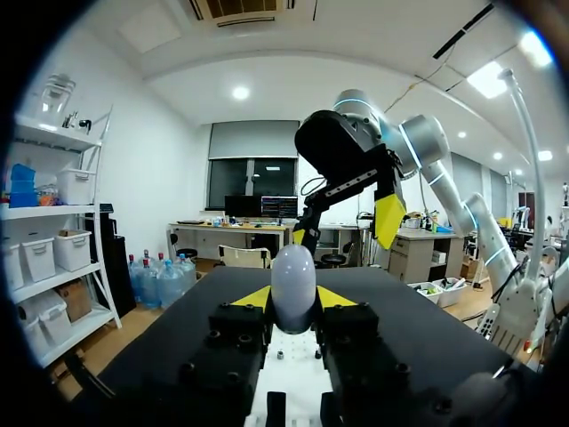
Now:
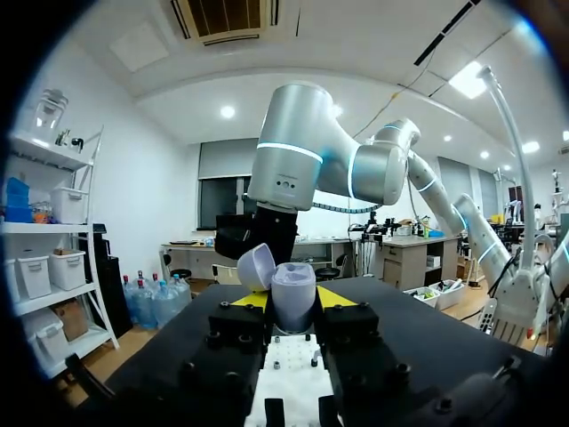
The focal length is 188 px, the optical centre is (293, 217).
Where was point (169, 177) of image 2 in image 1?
[179, 157]
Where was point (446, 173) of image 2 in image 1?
[458, 170]
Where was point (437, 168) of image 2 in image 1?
[450, 163]
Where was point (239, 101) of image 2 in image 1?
[253, 83]
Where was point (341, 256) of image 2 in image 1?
[348, 243]
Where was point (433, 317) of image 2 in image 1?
[434, 318]
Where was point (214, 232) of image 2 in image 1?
[222, 212]
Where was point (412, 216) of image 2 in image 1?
[421, 209]
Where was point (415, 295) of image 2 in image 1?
[418, 290]
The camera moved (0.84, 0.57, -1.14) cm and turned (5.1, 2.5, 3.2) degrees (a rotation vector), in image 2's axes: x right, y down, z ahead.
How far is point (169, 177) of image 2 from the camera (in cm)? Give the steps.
Match in image 1: (179, 157)
Lens distortion: too large to triangulate
Depth by eye ≈ 240.4 cm
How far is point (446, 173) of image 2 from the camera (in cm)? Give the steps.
Match in image 1: (458, 170)
Lens distortion: too large to triangulate
Depth by eye ≈ 318.6 cm
